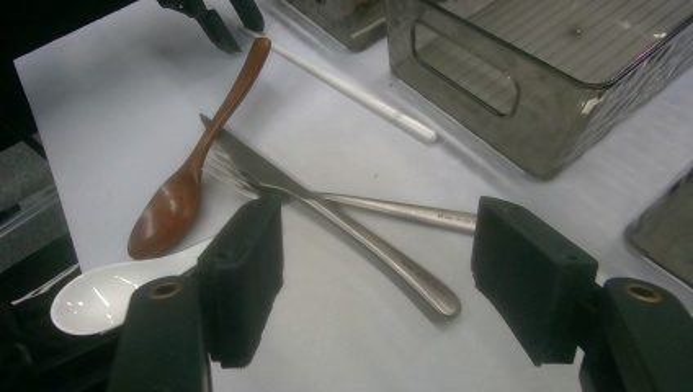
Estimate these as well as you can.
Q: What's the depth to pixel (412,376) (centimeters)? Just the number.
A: 17.5
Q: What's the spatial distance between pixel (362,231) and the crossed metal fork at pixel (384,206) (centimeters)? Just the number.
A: 2.2
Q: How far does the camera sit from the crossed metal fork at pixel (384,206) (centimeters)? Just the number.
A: 22.1
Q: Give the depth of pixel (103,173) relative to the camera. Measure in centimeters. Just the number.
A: 28.4
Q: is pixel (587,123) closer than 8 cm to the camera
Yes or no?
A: no
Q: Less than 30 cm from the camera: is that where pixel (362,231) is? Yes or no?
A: yes
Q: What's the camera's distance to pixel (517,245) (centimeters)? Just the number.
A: 8.0
